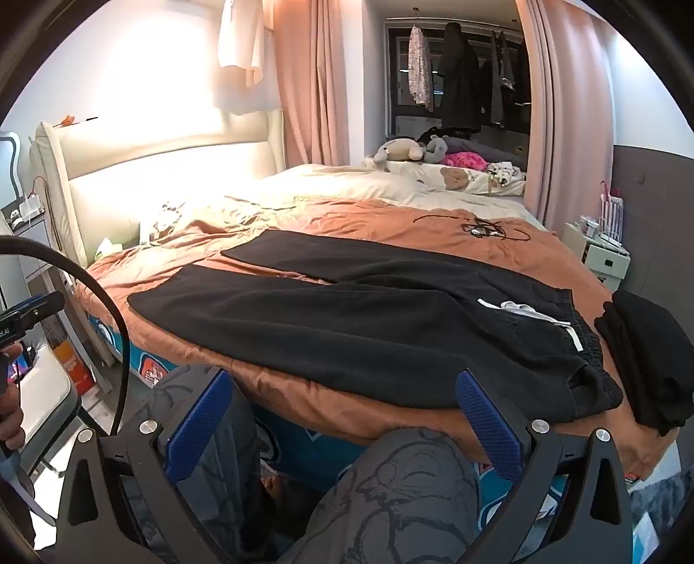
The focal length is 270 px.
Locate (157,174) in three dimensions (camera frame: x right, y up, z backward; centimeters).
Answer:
(-83.6, 51.5, -88.6)

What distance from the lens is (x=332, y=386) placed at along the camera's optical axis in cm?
20.9

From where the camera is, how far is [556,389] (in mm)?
170

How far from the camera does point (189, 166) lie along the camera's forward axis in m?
1.059

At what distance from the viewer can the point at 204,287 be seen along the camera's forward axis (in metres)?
0.326

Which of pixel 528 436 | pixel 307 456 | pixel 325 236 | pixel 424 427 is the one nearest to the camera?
pixel 528 436

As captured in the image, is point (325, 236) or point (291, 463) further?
point (325, 236)

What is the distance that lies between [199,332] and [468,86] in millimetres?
2371

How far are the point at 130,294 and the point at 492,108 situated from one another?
2.453 meters

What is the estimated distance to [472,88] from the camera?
1.499m

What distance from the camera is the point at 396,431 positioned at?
180 millimetres

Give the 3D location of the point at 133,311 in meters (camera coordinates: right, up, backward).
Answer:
(-0.290, -0.030, -0.279)

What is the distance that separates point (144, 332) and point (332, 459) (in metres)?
0.263

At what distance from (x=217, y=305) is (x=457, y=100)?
90.70 inches

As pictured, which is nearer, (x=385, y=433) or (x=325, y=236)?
(x=385, y=433)

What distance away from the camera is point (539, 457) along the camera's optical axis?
1.93 inches

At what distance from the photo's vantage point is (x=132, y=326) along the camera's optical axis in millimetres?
259
